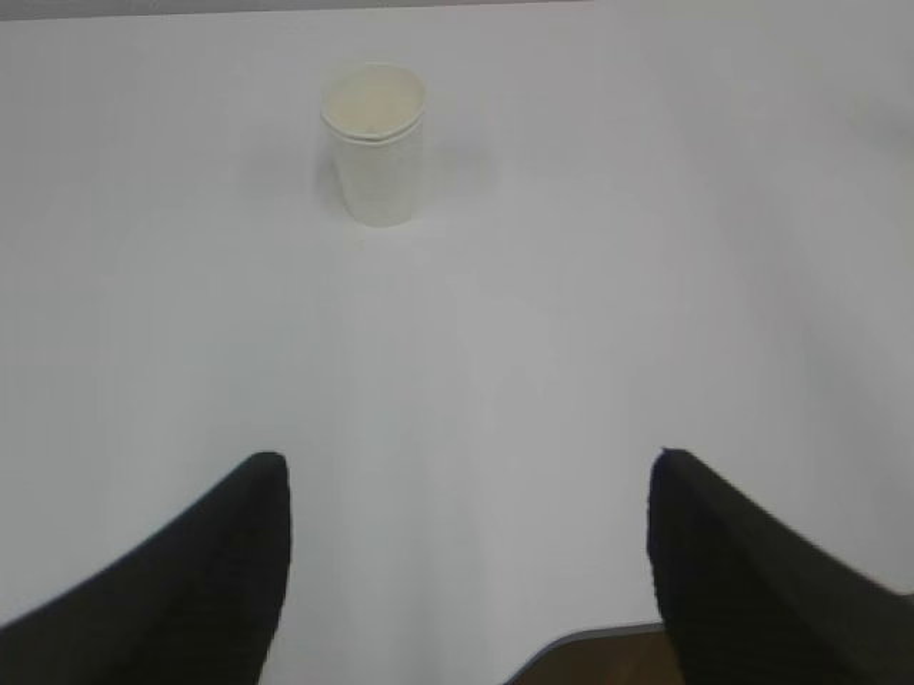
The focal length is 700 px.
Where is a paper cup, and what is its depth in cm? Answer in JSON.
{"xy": [374, 143], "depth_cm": 42.3}
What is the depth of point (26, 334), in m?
0.430
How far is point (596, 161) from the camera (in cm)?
53.6
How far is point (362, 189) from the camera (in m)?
0.462
